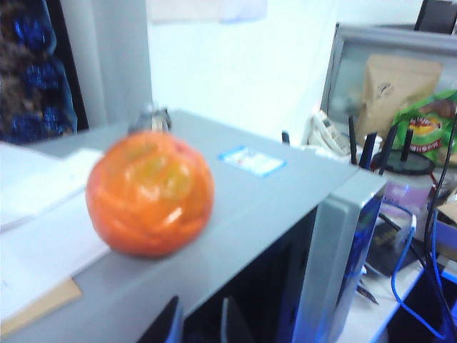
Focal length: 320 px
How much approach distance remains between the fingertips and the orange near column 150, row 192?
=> 8.2 centimetres
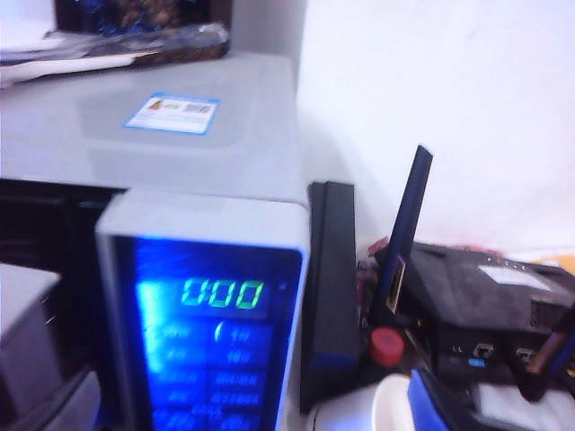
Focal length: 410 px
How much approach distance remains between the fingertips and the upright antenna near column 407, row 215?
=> 27.3 centimetres
